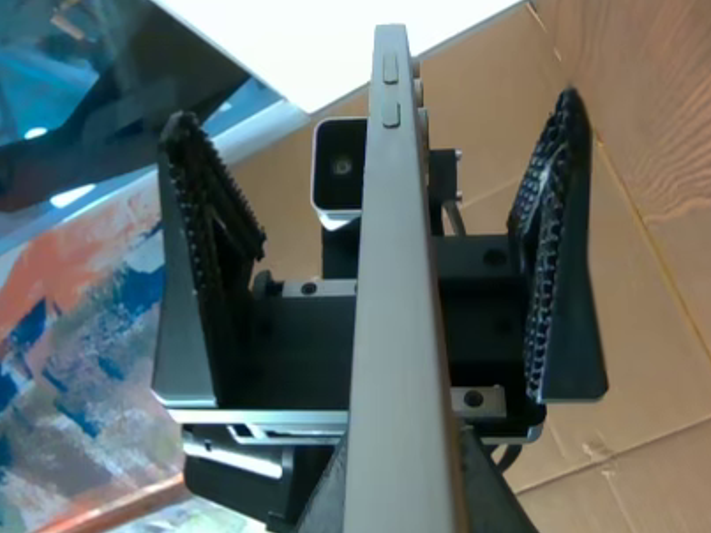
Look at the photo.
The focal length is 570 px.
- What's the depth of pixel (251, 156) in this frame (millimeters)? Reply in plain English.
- Pixel (251, 156) lies at roughly 895 millimeters from the camera.
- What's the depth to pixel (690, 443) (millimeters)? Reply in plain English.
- Pixel (690, 443) sits 719 millimeters from the camera.
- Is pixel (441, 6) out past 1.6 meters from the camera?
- no
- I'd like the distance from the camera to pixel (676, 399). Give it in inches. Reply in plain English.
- From where the picture was taken, pixel (676, 399) is about 28.4 inches away.
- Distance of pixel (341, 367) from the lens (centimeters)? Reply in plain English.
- The distance between the lens and pixel (341, 367) is 16.9 centimeters.
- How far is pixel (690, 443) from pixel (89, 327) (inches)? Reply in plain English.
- The distance of pixel (690, 443) from pixel (89, 327) is about 36.1 inches.
